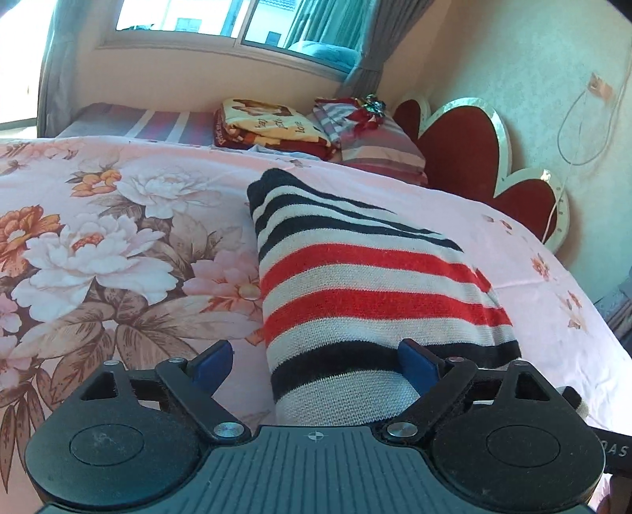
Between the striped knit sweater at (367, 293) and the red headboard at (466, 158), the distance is five feet.
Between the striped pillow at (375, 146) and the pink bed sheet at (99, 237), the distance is four feet.
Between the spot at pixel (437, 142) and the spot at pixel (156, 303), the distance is six feet.
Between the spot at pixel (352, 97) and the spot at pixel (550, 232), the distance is four feet.
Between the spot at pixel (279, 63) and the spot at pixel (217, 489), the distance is six feet.
